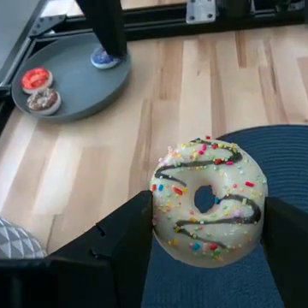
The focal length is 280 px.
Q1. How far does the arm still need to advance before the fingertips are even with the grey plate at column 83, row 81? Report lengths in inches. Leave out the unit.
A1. 14.3

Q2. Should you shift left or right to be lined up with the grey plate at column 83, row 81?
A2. left

